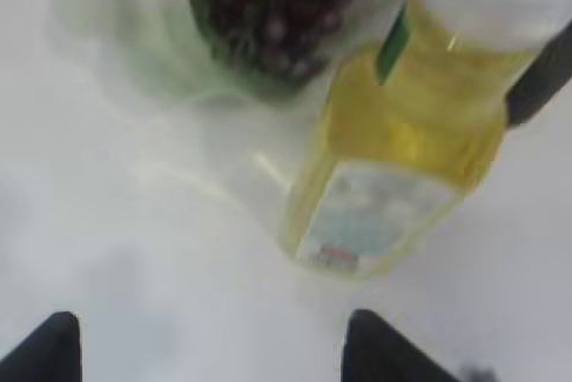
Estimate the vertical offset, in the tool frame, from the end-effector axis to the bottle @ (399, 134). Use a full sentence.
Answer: The TCP, moving up or down in the tool frame to center on the bottle @ (399, 134), needs to go 0.022 metres up.
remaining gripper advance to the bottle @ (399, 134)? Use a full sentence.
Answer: Counting only the direction the gripper points, the bottle @ (399, 134) is ahead of the jaw tips by 0.090 metres.
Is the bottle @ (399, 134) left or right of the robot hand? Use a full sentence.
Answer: Relative to my fingers, the bottle @ (399, 134) is on my right.
